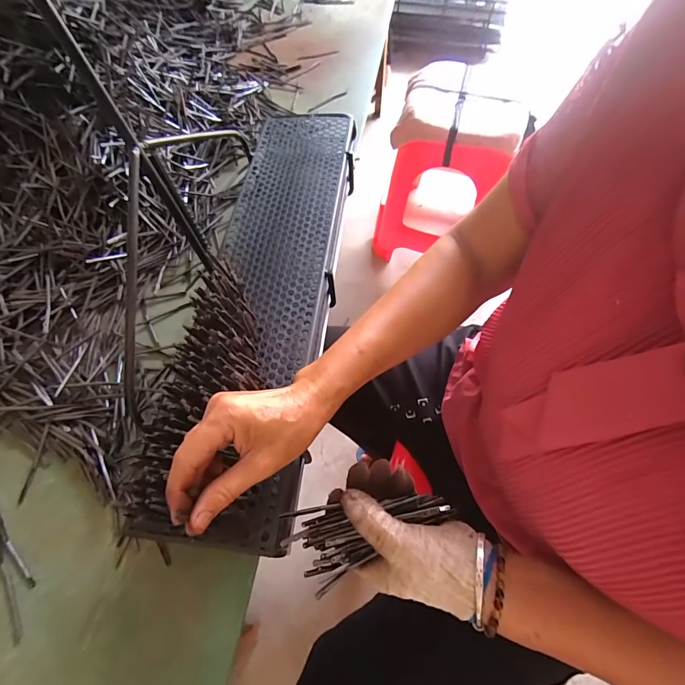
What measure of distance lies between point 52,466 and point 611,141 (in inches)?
23.49

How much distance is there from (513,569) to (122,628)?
0.367 meters

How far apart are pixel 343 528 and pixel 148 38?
0.865m

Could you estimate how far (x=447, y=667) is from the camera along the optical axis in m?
0.447

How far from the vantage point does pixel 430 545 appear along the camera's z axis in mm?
273

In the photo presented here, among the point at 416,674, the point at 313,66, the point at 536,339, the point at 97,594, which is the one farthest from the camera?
the point at 313,66

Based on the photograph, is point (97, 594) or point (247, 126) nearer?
point (97, 594)

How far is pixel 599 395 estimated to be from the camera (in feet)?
0.734

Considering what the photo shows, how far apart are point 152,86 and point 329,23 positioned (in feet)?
1.779

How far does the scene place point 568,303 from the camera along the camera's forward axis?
0.237 meters

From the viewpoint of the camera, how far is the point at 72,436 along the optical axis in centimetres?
43.4

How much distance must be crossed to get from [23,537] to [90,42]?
0.708 meters

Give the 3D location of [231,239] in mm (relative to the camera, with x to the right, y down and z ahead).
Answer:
(-145, -134, 484)

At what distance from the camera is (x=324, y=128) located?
573 millimetres

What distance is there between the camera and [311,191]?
511 mm

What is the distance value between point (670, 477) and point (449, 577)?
15.2 centimetres

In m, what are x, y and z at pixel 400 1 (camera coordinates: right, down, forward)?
(0.287, -1.677, 1.818)

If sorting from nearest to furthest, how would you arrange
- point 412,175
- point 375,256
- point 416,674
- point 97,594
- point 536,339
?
1. point 536,339
2. point 97,594
3. point 416,674
4. point 412,175
5. point 375,256

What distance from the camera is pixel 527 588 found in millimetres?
270

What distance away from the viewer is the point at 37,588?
37.4 cm

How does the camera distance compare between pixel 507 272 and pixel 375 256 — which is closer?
pixel 507 272

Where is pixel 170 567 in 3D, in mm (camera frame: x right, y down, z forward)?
(-179, 232, 383)

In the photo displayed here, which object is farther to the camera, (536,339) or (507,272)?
(507,272)
